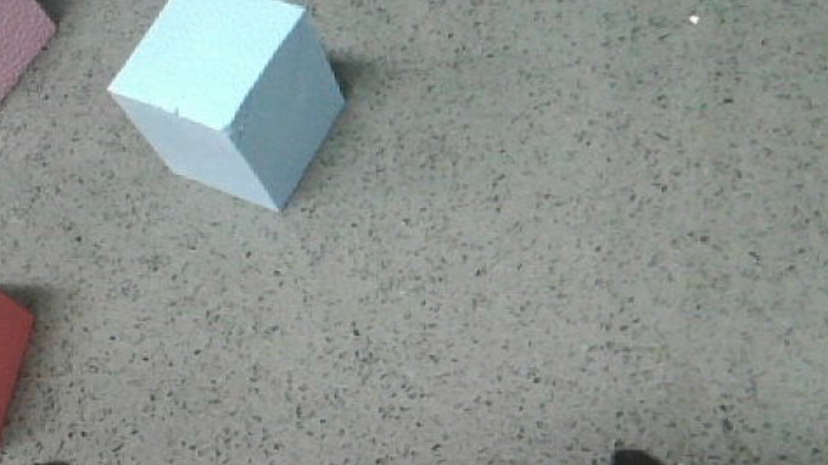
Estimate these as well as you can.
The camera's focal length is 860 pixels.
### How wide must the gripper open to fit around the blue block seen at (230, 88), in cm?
8.2 cm.

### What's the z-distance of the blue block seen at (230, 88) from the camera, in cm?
31.6 cm.

